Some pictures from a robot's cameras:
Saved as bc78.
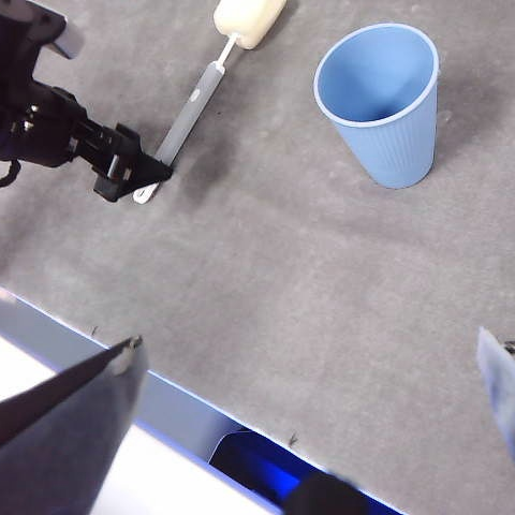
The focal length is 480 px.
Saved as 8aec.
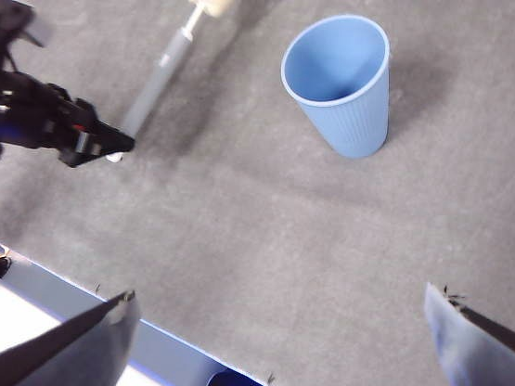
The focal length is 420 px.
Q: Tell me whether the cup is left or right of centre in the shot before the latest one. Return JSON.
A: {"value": "right"}
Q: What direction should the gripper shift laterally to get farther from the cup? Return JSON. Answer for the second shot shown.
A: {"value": "left"}
